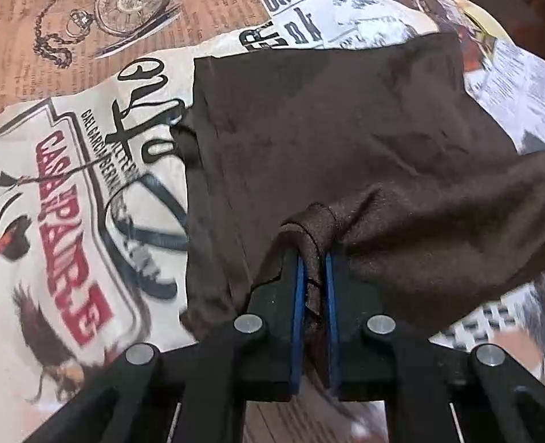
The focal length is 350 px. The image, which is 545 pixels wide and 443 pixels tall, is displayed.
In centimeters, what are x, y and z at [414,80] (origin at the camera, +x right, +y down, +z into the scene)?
(11.2, -11.1, 24.8)

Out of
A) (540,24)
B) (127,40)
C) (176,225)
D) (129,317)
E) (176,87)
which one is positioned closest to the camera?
(129,317)

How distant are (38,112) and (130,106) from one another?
0.444 ft

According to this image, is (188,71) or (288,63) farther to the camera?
(188,71)

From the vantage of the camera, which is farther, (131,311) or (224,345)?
(131,311)

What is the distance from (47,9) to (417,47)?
48.6 cm

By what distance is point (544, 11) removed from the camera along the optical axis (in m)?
1.390

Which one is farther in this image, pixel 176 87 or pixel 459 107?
pixel 176 87

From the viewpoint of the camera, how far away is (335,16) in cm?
31.6

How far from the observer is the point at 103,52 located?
359 mm

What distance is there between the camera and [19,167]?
11.48 inches

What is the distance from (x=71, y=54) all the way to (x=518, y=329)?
0.528 metres

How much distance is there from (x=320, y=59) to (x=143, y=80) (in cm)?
17.5

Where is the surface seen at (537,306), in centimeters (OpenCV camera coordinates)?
(18.7, 7.1, 19.8)

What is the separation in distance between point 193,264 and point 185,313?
0.029 meters

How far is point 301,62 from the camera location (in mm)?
263

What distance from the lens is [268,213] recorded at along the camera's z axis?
207 mm

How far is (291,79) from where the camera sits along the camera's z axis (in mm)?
250

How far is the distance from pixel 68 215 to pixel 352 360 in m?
0.239

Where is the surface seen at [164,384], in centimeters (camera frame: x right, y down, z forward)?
(-2.5, 3.7, 7.0)

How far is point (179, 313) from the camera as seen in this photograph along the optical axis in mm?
195

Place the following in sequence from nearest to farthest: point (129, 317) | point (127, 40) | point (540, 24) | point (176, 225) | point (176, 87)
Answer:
1. point (129, 317)
2. point (176, 225)
3. point (176, 87)
4. point (127, 40)
5. point (540, 24)

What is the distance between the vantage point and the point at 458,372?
66mm
